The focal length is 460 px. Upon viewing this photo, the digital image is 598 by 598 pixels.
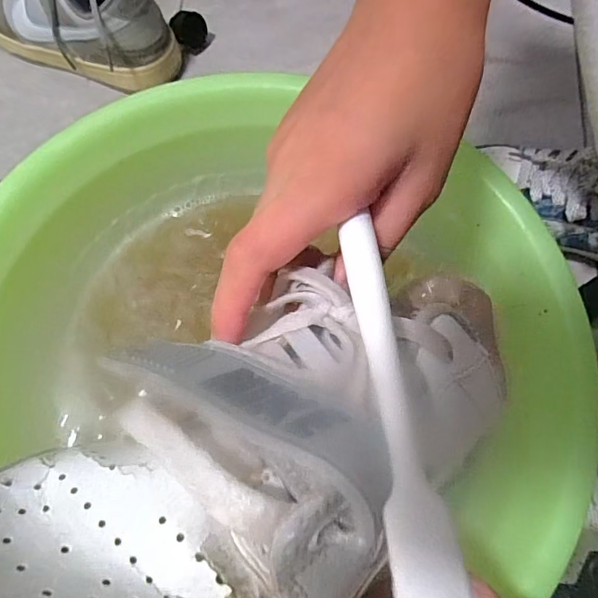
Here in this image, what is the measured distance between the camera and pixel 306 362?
0.137m

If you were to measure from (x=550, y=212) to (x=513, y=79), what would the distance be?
0.181 m

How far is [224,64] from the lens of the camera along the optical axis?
1.592 ft

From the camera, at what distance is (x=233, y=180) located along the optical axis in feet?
1.166

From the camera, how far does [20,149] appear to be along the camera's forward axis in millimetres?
445

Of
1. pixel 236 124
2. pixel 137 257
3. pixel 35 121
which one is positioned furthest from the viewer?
pixel 35 121

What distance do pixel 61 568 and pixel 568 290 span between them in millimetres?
270

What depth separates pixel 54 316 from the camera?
305 mm

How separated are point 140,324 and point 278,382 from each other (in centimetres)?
24.8

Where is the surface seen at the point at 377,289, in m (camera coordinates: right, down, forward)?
(0.021, -0.002, 0.124)

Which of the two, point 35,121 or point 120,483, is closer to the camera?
point 120,483

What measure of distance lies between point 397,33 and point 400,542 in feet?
0.463

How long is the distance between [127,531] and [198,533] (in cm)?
1.4

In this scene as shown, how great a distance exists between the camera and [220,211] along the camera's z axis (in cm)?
36.2

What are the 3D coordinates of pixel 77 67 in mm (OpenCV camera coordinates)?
(-215, -222, 458)

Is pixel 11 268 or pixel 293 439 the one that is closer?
pixel 293 439

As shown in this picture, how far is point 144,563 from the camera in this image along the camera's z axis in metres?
0.081

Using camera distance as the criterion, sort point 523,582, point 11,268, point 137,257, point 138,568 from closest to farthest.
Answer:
point 138,568, point 523,582, point 11,268, point 137,257

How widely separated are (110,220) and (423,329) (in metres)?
0.265

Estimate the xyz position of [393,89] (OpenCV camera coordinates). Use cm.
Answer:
(2.8, -6.3, 14.4)

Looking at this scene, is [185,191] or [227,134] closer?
[227,134]

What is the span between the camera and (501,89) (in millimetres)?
456

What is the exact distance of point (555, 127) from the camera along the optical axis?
449 millimetres
